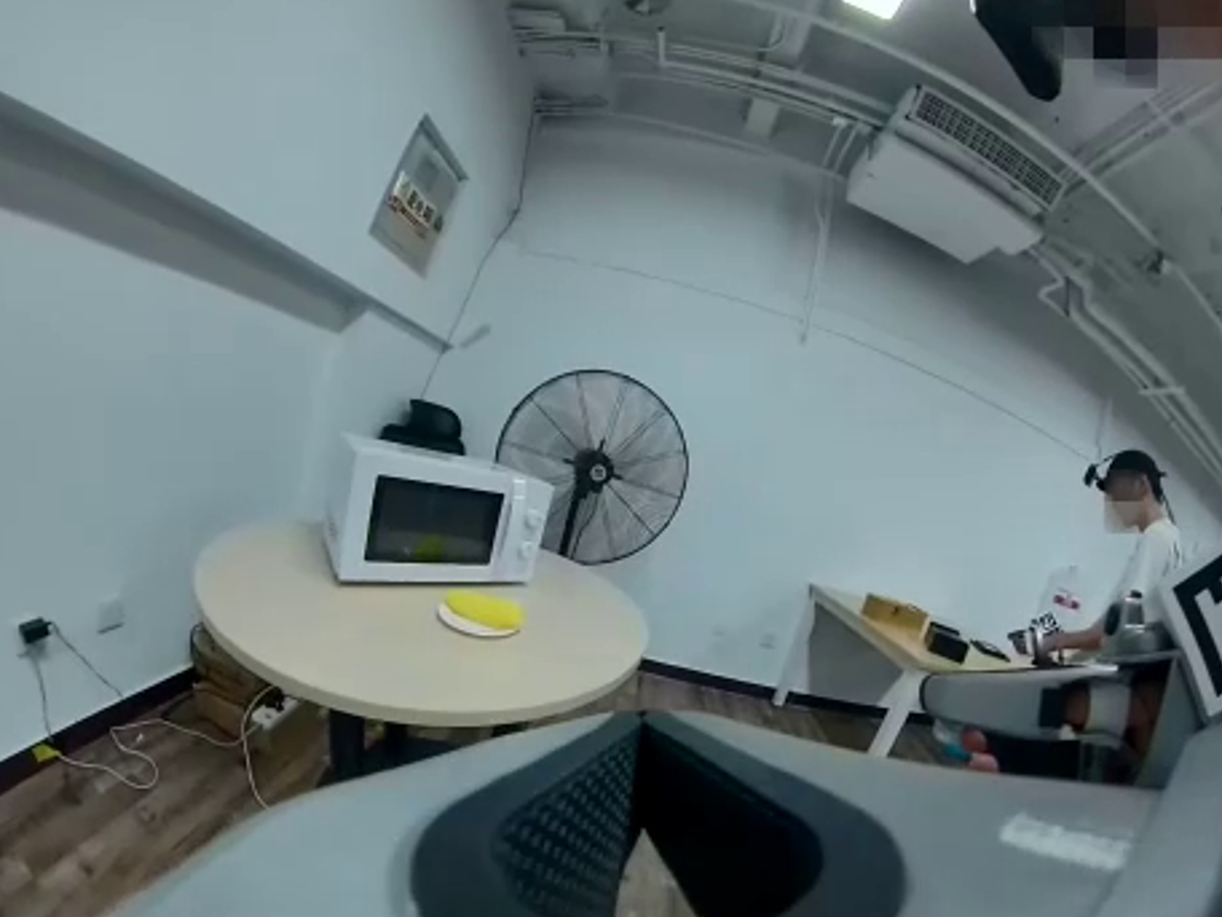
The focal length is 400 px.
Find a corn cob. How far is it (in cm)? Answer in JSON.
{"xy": [481, 607], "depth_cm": 71.6}
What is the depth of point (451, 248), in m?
1.653
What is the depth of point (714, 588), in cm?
217.7
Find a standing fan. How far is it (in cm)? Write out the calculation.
Location: (615, 473)
Endpoints: (547, 378), (647, 546)
Span in the image = √((647 - 547)² + (546 - 378)²) = 196 px
True span ≈ 80.0 cm
Distance from the camera = focal length × true span / span in the image = 400 × 80.0 / 196 = 163.3 cm
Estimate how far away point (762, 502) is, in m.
2.114
